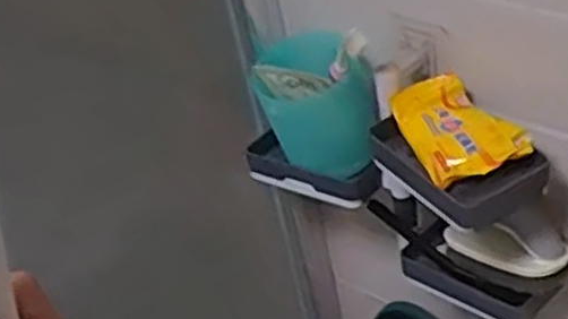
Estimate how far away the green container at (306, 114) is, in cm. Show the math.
Endpoints: (313, 30), (314, 174)
True size ≈ 13.0 cm
Size in pixels = √((314 − 313)² + (174 − 30)²) = 144 px
Focal length ≈ 870 px
Depth = focal length × true size / size in pixels = 870 × 13.0 / 144 = 78.5 cm
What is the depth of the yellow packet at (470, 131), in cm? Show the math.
Endpoints: (428, 176), (526, 131)
True size ≈ 8.6 cm
Size in pixels = √((526 − 428)² + (176 − 131)²) = 108 px
Depth = focal length × true size / size in pixels = 870 × 8.6 / 108 = 69.3 cm
